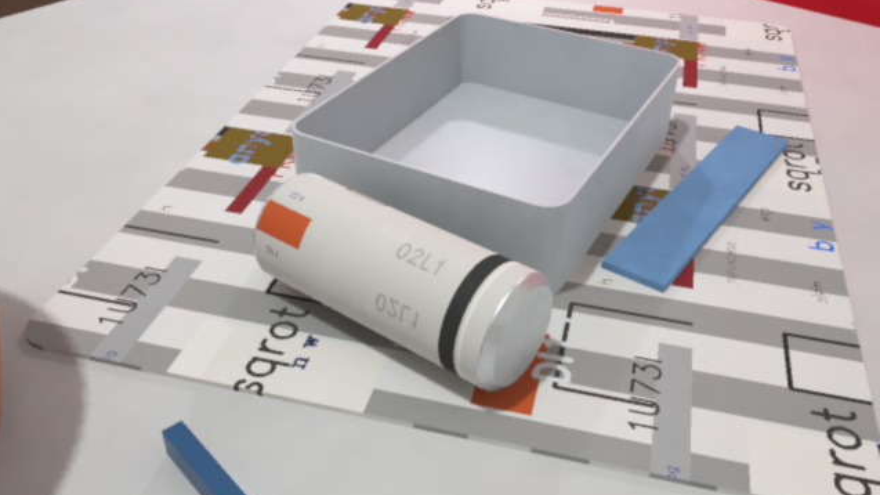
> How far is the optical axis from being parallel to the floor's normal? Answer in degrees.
55
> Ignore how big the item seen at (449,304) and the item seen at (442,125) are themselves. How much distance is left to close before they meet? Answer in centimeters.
1.2
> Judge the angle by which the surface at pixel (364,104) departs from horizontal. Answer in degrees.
90
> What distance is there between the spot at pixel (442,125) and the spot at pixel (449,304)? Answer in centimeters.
23.9
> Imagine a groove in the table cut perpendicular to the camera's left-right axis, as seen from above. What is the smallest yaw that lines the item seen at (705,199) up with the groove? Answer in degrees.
35
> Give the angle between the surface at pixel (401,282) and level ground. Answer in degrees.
50
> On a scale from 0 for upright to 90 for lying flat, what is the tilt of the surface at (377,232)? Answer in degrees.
73
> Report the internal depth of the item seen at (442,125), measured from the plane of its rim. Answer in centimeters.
5.0
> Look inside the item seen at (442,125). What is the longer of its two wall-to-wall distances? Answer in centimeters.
20.0
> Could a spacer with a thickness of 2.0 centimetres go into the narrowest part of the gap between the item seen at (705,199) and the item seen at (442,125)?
no
